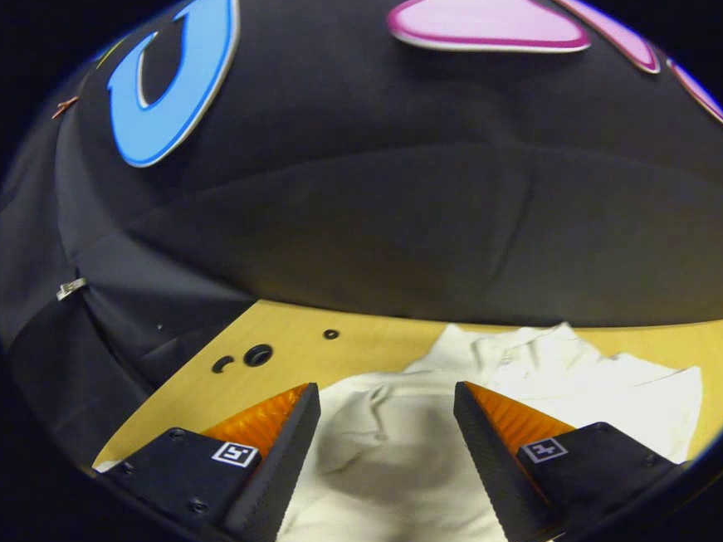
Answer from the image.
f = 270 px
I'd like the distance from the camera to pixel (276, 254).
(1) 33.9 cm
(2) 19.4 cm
(1)

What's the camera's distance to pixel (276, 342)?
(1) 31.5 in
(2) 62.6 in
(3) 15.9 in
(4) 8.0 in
(3)

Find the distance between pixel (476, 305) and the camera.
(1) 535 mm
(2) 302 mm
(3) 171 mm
(2)

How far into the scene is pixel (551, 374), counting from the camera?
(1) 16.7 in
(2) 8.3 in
(2)

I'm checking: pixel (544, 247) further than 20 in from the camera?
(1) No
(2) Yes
(1)

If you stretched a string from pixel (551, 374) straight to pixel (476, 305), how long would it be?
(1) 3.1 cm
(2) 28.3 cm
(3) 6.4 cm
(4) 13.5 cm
(4)

